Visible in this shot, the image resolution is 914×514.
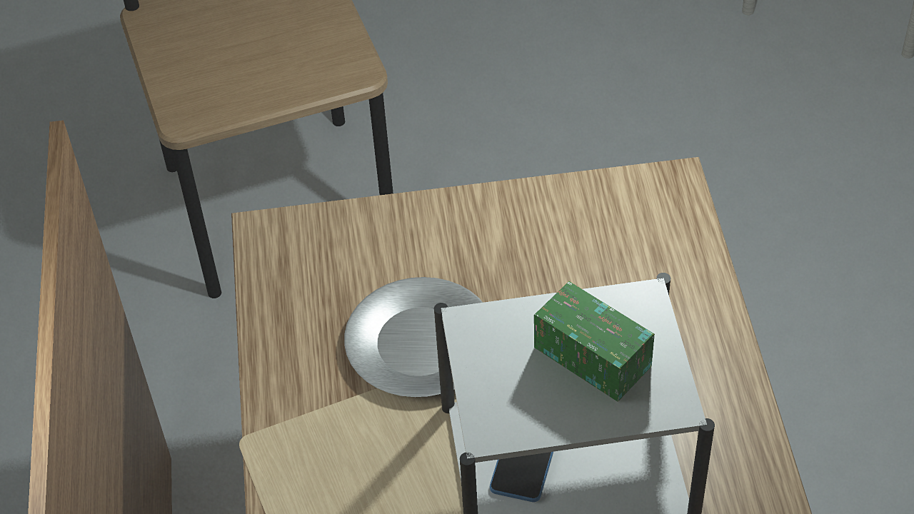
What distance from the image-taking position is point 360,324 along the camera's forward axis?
2.312m

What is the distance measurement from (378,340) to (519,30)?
5.203ft

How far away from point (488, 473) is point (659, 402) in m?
0.305

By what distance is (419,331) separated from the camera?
231.1cm

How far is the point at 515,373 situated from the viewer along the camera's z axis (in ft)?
6.505

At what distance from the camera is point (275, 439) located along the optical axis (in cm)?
220.3

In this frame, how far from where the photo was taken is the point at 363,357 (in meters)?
2.274

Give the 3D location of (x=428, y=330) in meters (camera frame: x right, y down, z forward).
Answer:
(-0.041, 0.107, 2.312)

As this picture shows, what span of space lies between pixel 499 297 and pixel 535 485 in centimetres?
34.4

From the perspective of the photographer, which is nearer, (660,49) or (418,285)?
(418,285)

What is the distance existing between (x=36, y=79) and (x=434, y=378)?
1.807 meters

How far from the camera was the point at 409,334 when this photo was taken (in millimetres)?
2308

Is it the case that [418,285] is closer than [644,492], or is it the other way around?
[644,492]

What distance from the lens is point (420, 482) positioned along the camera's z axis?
214.8cm

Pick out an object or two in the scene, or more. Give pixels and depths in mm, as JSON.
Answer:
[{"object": "plate", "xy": [401, 334], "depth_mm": 2309}]

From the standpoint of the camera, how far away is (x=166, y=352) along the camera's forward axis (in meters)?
3.149

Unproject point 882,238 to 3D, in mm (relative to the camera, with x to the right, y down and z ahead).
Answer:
(875, -39, 3269)

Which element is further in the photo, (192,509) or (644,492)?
(192,509)
